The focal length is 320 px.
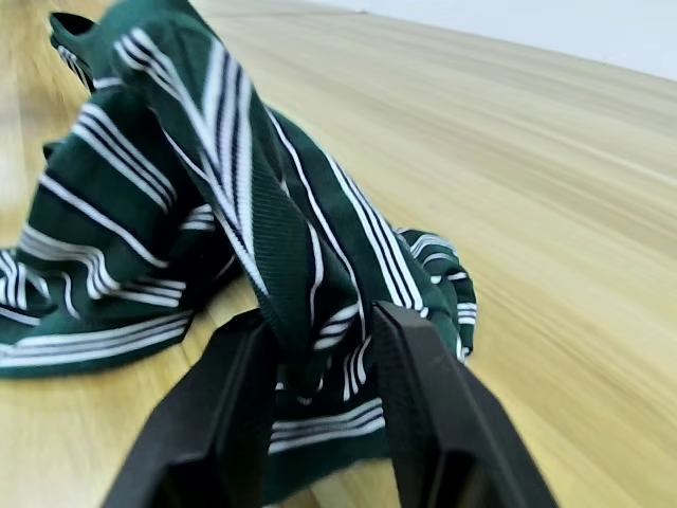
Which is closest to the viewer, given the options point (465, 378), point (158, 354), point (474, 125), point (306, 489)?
point (465, 378)

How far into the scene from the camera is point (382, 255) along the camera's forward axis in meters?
0.123

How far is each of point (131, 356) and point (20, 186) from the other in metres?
0.170

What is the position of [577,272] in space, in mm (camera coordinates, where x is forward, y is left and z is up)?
(174, -130, 0)

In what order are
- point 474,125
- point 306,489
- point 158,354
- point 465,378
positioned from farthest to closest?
point 474,125 > point 158,354 > point 306,489 > point 465,378

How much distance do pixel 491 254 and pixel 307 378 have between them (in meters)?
0.134

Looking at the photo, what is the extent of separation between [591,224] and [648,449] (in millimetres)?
142

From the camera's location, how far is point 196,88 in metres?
0.075

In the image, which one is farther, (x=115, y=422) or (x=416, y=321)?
(x=115, y=422)

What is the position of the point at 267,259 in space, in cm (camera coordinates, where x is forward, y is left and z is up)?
(7.8, 1.7, 0.3)

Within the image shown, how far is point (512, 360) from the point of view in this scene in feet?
0.444

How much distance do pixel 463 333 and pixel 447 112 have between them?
0.929 feet

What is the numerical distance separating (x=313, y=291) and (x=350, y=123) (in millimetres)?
264

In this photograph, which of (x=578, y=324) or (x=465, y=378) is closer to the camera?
(x=465, y=378)

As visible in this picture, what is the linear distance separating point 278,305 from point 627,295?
18.3 centimetres

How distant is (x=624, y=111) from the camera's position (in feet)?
1.180

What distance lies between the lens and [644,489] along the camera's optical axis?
0.339 ft

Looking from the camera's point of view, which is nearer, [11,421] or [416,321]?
[416,321]

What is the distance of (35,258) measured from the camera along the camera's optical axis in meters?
0.108

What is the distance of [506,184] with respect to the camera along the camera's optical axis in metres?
0.238

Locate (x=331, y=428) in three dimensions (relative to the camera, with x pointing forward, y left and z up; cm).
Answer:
(10.5, 0.2, -5.1)

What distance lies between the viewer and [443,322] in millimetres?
123

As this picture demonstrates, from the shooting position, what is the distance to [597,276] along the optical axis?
17.2 cm
